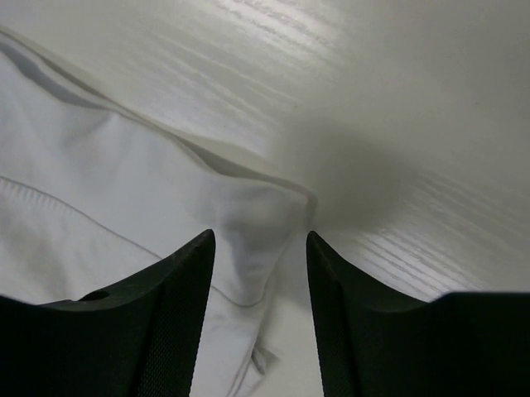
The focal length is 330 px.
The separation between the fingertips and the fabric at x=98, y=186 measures 0.098 meters.
